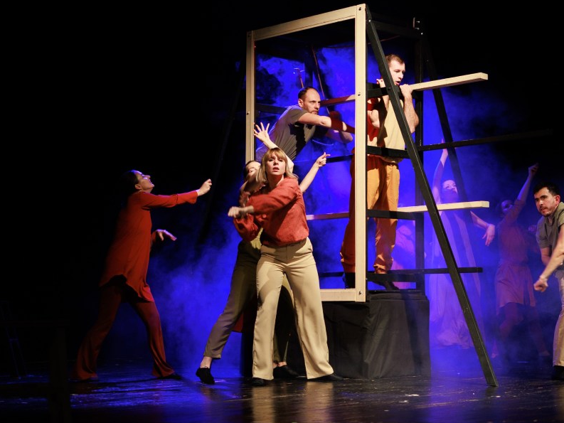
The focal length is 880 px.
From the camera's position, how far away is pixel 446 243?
623 cm

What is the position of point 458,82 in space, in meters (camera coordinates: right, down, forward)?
(1.28, -0.94, 6.40)

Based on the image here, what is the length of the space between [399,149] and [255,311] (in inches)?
68.4

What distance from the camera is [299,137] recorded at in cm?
727

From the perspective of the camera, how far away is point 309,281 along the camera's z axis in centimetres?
646

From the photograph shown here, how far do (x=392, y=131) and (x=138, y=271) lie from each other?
231 cm

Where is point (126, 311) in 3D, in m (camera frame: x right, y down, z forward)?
(-1.76, 1.13, 10.00)

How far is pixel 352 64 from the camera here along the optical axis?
26.0ft

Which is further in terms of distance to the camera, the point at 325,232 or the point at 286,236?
the point at 325,232

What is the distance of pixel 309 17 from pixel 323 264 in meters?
2.40

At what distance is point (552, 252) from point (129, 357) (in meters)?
4.94

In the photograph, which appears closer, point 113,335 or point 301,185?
point 301,185

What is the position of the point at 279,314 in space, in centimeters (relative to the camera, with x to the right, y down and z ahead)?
(-2, 82, 707)

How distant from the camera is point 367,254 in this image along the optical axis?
674 centimetres

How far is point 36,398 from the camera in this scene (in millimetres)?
5695

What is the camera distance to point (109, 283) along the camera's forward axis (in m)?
6.89

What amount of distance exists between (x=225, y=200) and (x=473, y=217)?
2.43m

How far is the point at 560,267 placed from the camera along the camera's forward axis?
22.1ft

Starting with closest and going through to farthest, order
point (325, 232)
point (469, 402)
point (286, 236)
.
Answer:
point (469, 402), point (286, 236), point (325, 232)

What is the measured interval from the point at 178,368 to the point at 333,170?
2307 mm

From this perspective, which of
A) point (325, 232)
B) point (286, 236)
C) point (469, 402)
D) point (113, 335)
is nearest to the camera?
point (469, 402)

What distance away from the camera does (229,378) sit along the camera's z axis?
7.03m

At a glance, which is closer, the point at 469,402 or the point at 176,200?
the point at 469,402
